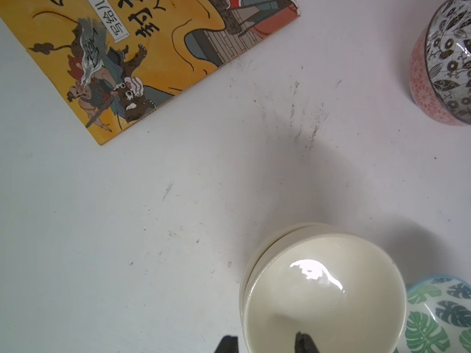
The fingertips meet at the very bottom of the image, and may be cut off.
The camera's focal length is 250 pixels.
The forward distance from the fingertips along the gripper's pointing direction to the orange picture book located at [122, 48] is 18.7 cm.
The off-center distance of the orange picture book from the gripper centerline is 12.6 cm left.
The gap between the jaw tips and the glossy cream-white bowl located at [324, 285] is about 13.2 cm.
Seen from the hand camera, aiming at the orange picture book calls for a shift up.
